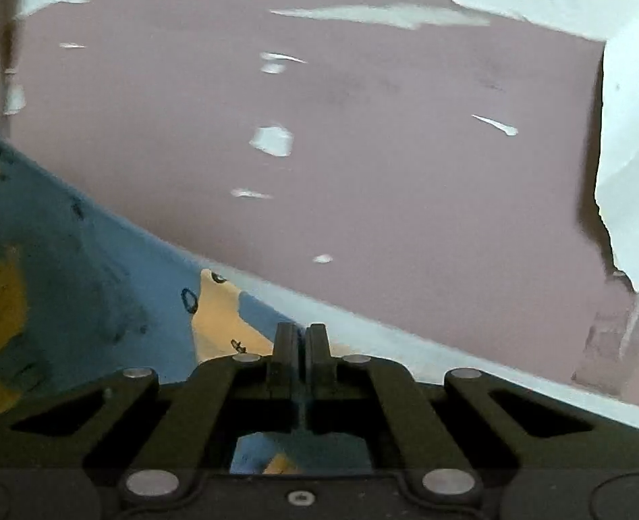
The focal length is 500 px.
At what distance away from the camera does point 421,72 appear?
28.8cm

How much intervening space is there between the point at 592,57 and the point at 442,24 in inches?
3.58

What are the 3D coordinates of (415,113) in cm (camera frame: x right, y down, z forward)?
(6.0, -9.1, 30.3)

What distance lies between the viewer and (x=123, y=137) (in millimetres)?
419

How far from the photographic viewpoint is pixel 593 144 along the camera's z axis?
0.865ft

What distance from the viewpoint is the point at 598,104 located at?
25.0 centimetres

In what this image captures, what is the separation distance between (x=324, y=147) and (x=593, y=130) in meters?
0.179

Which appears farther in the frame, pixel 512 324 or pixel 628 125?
pixel 512 324

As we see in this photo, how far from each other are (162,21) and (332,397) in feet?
1.141

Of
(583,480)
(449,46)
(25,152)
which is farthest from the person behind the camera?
(25,152)

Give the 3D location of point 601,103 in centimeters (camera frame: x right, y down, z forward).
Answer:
(16.4, -8.6, 24.9)

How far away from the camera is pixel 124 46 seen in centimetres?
37.0

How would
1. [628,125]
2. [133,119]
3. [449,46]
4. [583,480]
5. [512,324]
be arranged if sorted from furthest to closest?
[133,119] → [512,324] → [449,46] → [628,125] → [583,480]

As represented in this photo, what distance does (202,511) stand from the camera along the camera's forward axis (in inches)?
2.10

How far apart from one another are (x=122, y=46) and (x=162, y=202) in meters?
0.144

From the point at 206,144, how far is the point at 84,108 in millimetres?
145

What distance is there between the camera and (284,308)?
0.419 metres

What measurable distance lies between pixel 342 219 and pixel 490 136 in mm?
125

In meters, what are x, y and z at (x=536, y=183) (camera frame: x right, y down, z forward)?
(0.135, -0.045, 0.292)

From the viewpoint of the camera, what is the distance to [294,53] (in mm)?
316

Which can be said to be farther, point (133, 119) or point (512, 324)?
point (133, 119)

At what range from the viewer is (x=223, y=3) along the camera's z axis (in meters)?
0.315

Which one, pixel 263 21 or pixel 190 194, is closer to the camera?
pixel 263 21
